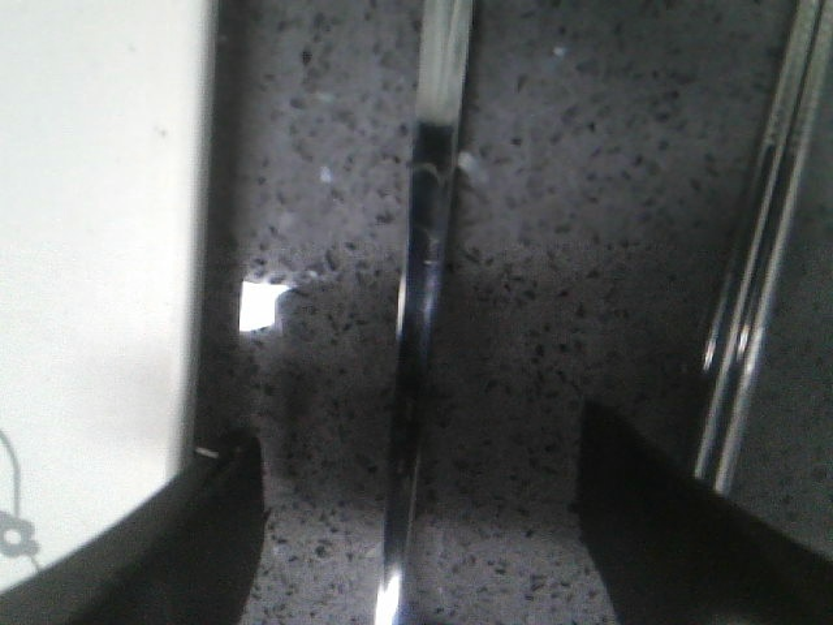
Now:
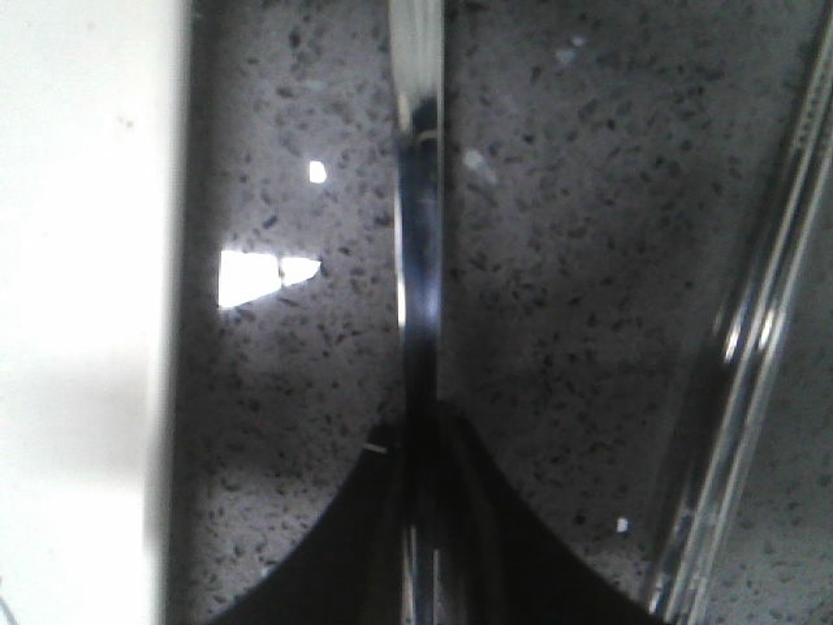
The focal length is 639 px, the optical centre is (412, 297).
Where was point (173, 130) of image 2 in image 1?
[199, 138]
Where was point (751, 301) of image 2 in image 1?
[732, 294]
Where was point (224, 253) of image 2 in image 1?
[243, 248]
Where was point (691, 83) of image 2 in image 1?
[666, 87]
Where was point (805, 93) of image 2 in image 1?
[774, 93]
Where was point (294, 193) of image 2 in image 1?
[306, 193]
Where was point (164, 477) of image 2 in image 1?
[187, 454]
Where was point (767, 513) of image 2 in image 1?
[762, 505]
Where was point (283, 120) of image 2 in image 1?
[296, 128]
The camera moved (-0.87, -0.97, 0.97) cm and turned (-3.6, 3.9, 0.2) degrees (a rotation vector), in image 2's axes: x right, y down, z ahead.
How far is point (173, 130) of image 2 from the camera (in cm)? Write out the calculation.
In image 1: (199, 138)
Lens distortion: small
With the camera's turn undone = (199, 138) rotated by (3.6, -3.9, -0.2) degrees = (144, 91)
Parallax in y = 91 - 130 = -39 px
Pixels from centre = 91 - 297 = -206 px
Depth = (focal length · move down - pixels from centre · move ahead) / parallax = (639 · (-0.97) - (-206) · 0.97) / (-39) = (-619.83 - (-199.82)) / (-39) = -420.01 / (-39) = 10.8 cm
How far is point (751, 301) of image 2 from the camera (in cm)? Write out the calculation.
In image 1: (732, 294)
Lens distortion: small
With the camera's turn undone = (732, 294) rotated by (3.6, -3.9, -0.2) degrees = (680, 253)
Parallax in x = 680 - 751 = -71 px
Pixels from centre = 680 - 412 = 268 px
Depth = (focal length · move right - pixels from centre · move ahead) / parallax = (639 · (-0.87) - 268 · 0.97) / (-71) = (-555.93 - 259.96) / (-71) = -815.89 / (-71) = 11.5 cm
